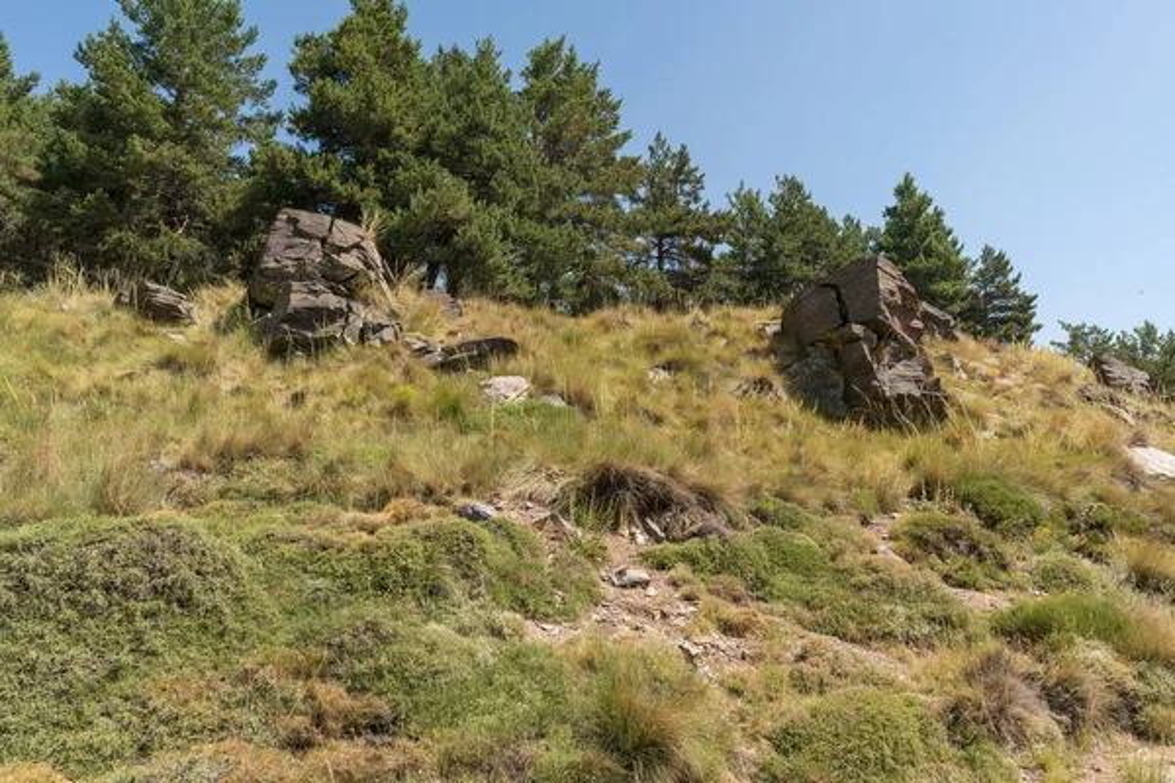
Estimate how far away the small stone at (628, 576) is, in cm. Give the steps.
Edge pixels: (609, 578), (651, 578)
Physical span ≈ 27.6 cm
Apparent span = 651 - 609 = 42 px
Focal length ≈ 600 px
Depth = focal length * physical span / apparent span = 600 * 27.6 / 42 = 394.3 cm
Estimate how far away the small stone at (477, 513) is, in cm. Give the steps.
Edge pixels: (456, 508), (497, 515)
Physical span ≈ 29.2 cm
Apparent span = sqrt((497 - 456)^2 + (515 - 508)^2) = 42 px
Depth = focal length * physical span / apparent span = 600 * 29.2 / 42 = 417.1 cm
